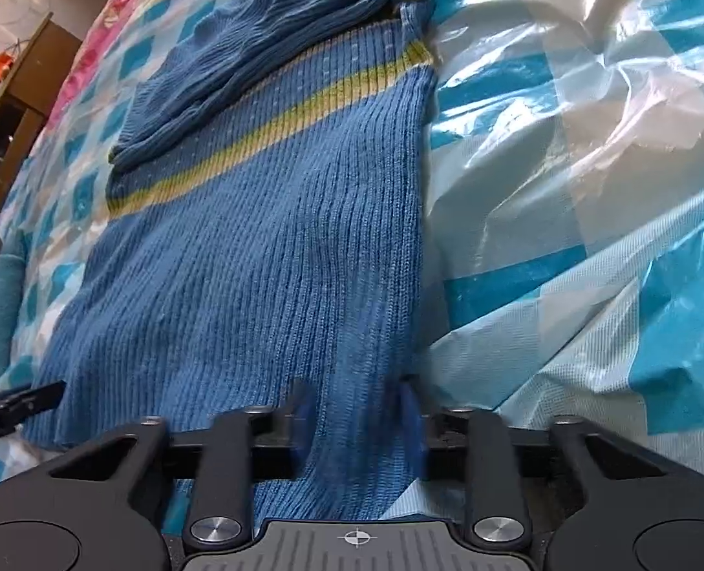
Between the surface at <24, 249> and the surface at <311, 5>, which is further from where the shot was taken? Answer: The surface at <24, 249>
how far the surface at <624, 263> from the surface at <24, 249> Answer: Approx. 29.1in
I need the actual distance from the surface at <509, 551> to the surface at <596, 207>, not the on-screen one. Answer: Approx. 4.7in
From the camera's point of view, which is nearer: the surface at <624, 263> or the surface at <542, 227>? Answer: The surface at <624, 263>
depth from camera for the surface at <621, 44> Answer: Approx. 6.3in
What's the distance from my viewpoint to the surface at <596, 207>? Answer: Approx. 5.5in
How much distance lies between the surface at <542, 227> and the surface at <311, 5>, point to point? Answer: Approx. 9.0in
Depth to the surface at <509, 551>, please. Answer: Approx. 2.1in
